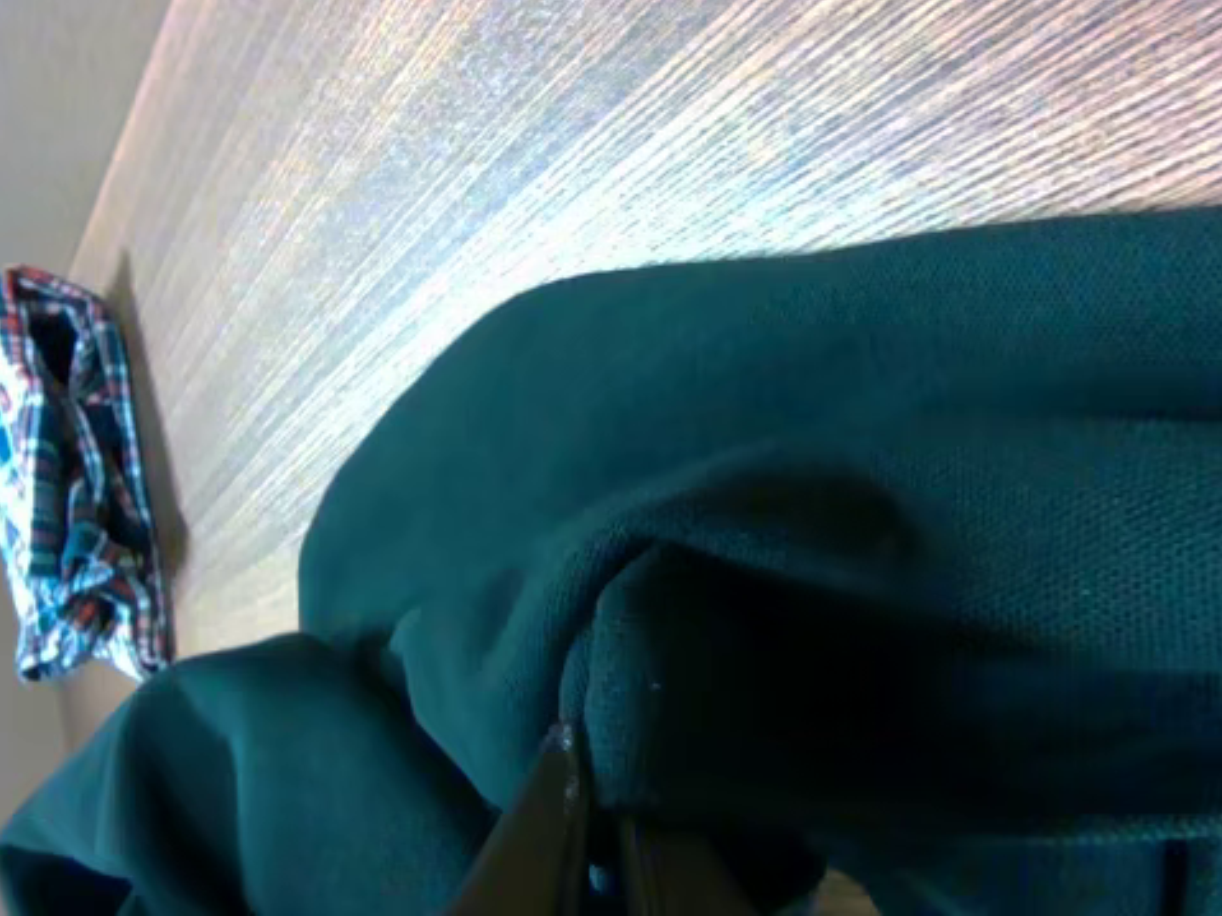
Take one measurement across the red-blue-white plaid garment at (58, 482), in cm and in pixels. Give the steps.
Actual size ~ 23.5 cm
Endpoints: (22, 269), (88, 656)
Size in the image = sqrt((88 - 22)**2 + (656 - 269)**2) = 393 px
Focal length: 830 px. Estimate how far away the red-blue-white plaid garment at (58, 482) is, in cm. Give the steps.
Distance = focal length * actual size / size in the image = 830 * 23.5 / 393 = 49.6 cm
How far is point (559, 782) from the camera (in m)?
0.075
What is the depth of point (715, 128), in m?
0.172
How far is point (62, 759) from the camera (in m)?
0.778
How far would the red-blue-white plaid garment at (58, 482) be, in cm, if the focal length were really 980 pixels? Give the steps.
Distance = focal length * actual size / size in the image = 980 * 23.5 / 393 = 58.6 cm
